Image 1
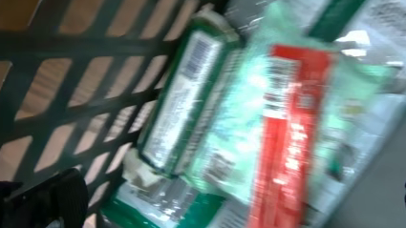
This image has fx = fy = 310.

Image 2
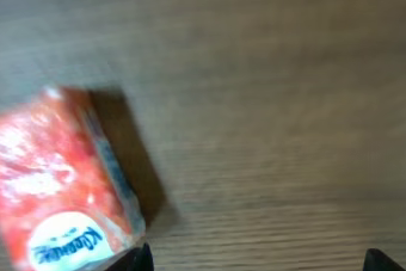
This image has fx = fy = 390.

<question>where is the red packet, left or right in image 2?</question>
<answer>left</answer>
